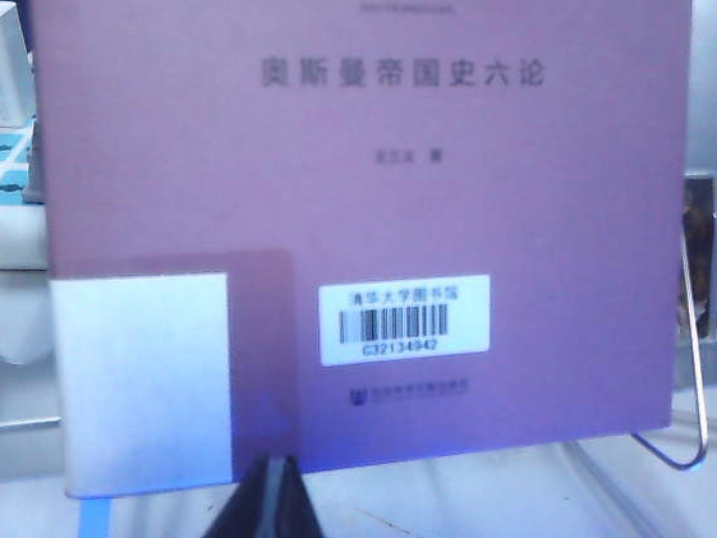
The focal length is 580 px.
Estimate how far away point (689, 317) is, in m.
0.187
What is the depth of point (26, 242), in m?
0.347
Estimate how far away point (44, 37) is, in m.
0.112
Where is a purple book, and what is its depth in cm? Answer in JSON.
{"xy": [359, 179], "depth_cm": 12.7}
